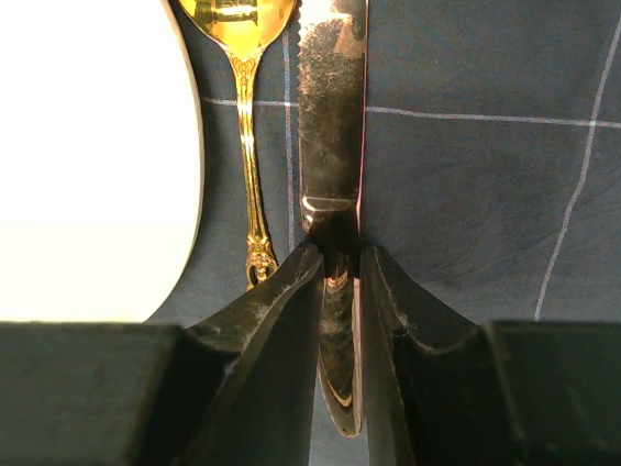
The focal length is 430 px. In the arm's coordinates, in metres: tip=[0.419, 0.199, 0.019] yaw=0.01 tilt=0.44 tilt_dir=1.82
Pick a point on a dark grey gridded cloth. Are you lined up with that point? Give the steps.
Dark grey gridded cloth: at (533, 185)
Spot straight below the gripper: (341, 252)
Gap right in the picture ≈ 0.059 m
Gap up in the picture ≈ 0.029 m
Picture right, in the arm's axes = (cos(yaw), sin(yaw)) = (cos(0.01), sin(0.01)) = (1.000, 0.010)
Picture up, in the arm's axes = (-sin(yaw), cos(yaw)) = (-0.010, 1.000)
Move = gap right × picture right + gap up × picture up = 0.059 × (1.000, 0.010) + 0.029 × (-0.010, 1.000) = (0.059, 0.030) m
New position = tip + move = (0.419, 0.199) + (0.059, 0.030) = (0.478, 0.229) m
Length of the move = √(0.059² + 0.030²) = 0.066 m
Lined up (within 0.02 m)? 0.066 ≥ 0.02, so no
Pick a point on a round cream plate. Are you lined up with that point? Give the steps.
Round cream plate: at (101, 135)
Spot straight below the gripper: (341, 252)
Gap right in the picture ≈ -0.075 m
Gap up in the picture ≈ 0.041 m
Picture right, in the arm's axes = (cos(yaw), sin(yaw)) = (cos(0.01), sin(0.01)) = (1.000, 0.010)
Picture up, in the arm's axes = (-sin(yaw), cos(yaw)) = (-0.010, 1.000)
Move = gap right × picture right + gap up × picture up = -0.075 × (1.000, 0.010) + 0.041 × (-0.010, 1.000) = (-0.075, 0.040) m
New position = tip + move = (0.419, 0.199) + (-0.075, 0.040) = (0.344, 0.239) m
Length of the move = √((-0.075)² + 0.040²) = 0.085 m
Lined up (within 0.02 m)? 0.085 ≥ 0.02, so no
